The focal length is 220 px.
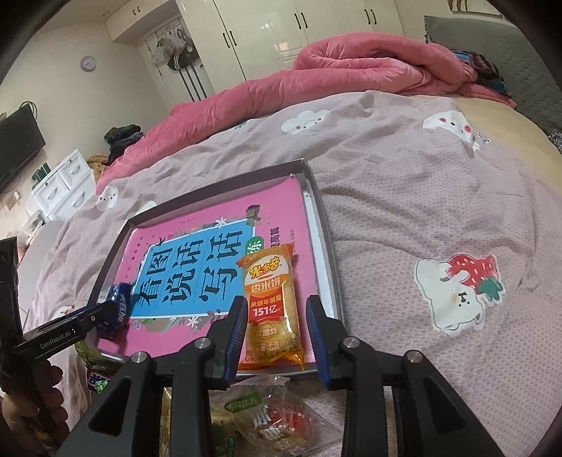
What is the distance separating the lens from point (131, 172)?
1.810 ft

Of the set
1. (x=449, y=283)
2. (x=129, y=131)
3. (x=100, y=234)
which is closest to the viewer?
(x=449, y=283)

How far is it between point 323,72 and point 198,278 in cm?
67.9

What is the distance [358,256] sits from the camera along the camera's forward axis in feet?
0.565

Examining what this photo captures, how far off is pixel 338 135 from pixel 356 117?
0.099 metres

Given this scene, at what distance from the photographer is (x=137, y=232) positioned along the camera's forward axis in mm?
303

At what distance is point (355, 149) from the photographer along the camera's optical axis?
0.796ft

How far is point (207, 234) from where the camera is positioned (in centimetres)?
24.9

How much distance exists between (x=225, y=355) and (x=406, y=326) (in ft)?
0.382

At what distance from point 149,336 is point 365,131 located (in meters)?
0.378

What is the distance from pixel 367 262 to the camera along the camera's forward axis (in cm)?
16.6

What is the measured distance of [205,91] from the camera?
2.415 metres

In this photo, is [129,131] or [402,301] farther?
[129,131]

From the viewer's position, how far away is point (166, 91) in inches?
90.54

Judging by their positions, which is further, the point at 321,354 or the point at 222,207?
the point at 222,207

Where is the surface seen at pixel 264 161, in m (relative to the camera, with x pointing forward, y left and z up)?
(0.302, 0.021, 0.125)

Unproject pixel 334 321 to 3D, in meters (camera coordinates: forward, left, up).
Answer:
(0.093, -0.026, -0.035)
